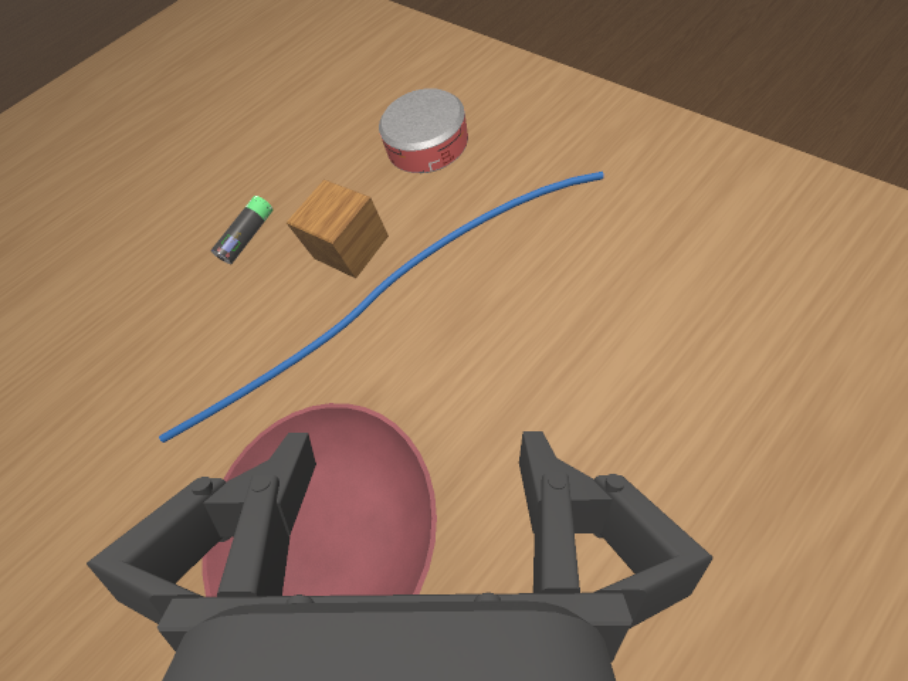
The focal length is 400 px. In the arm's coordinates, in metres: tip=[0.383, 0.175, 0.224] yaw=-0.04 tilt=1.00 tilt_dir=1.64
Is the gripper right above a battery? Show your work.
Battery: pixel (241, 230)
Where the gripper would land, going straight down: (473, 490)
Offset right in the image ≈ -0.213 m
Offset up in the image ≈ 0.236 m
Image right, in the arm's axes = (cos(yaw), sin(yaw)) = (cos(-0.04), sin(-0.04)) = (0.999, -0.040)
Image up, in the arm's axes = (-sin(yaw), cos(yaw)) = (0.040, 0.999)
Move = offset right × image right + offset up × image up = -0.213 × (0.999, -0.040) + 0.236 × (0.040, 0.999) = (-0.203, 0.244) m
New position = tip + move = (0.383, 0.175) + (-0.203, 0.244) = (0.180, 0.419) m
Distance to move = √((-0.203)² + 0.244²) = 0.317 m
Lined up (within 0.02 m)? 0.317 ≥ 0.02, so no
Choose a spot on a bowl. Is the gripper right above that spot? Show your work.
Bowl: pixel (348, 507)
Where the gripper would land, going straight down: (473, 490)
Offset right in the image ≈ -0.086 m
Offset up in the image ≈ -0.009 m
Image right, in the arm's axes = (cos(yaw), sin(yaw)) = (cos(-0.04), sin(-0.04)) = (0.999, -0.040)
Image up, in the arm's axes = (-sin(yaw), cos(yaw)) = (0.040, 0.999)
Move = offset right × image right + offset up × image up = -0.086 × (0.999, -0.040) + (-0.009) × (0.040, 0.999) = (-0.086, -0.006) m
New position = tip + move = (0.383, 0.175) + (-0.086, -0.006) = (0.297, 0.169) m
Distance to move = √((-0.086)² + (-0.006)²) = 0.086 m
Lined up (within 0.02 m)? 0.086 ≥ 0.02, so no
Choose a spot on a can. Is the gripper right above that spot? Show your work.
Can: pixel (424, 131)
Where the gripper would land, going straight down: (473, 490)
Offset right in the image ≈ -0.033 m
Offset up in the image ≈ 0.312 m
Image right, in the arm's axes = (cos(yaw), sin(yaw)) = (cos(-0.04), sin(-0.04)) = (0.999, -0.040)
Image up, in the arm's axes = (-sin(yaw), cos(yaw)) = (0.040, 0.999)
Move = offset right × image right + offset up × image up = -0.033 × (0.999, -0.040) + 0.312 × (0.040, 0.999) = (-0.020, 0.313) m
New position = tip + move = (0.383, 0.175) + (-0.020, 0.313) = (0.363, 0.488) m
Distance to move = √((-0.020)² + 0.313²) = 0.314 m
Lined up (within 0.02 m)? 0.314 ≥ 0.02, so no
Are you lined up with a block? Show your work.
Block: pixel (339, 227)
Where the gripper would land, going straight down: (473, 490)
Offset right in the image ≈ -0.095 m
Offset up in the image ≈ 0.192 m
Image right, in the arm's axes = (cos(yaw), sin(yaw)) = (cos(-0.04), sin(-0.04)) = (0.999, -0.040)
Image up, in the arm's axes = (-sin(yaw), cos(yaw)) = (0.040, 0.999)
Move = offset right × image right + offset up × image up = -0.095 × (0.999, -0.040) + 0.192 × (0.040, 0.999) = (-0.087, 0.196) m
New position = tip + move = (0.383, 0.175) + (-0.087, 0.196) = (0.296, 0.371) m
Distance to move = √((-0.087)² + 0.196²) = 0.214 m
Lined up (within 0.02 m)? 0.214 ≥ 0.02, so no
